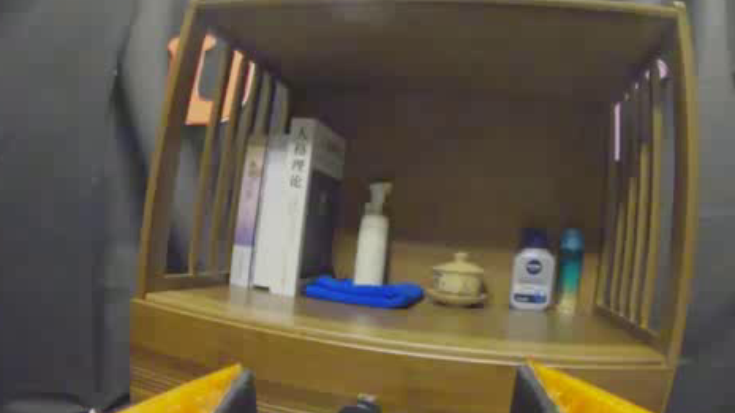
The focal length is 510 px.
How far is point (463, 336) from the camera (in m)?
0.484
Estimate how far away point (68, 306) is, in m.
1.096
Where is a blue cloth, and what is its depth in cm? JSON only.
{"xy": [329, 288], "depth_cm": 64.3}
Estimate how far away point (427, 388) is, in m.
0.396
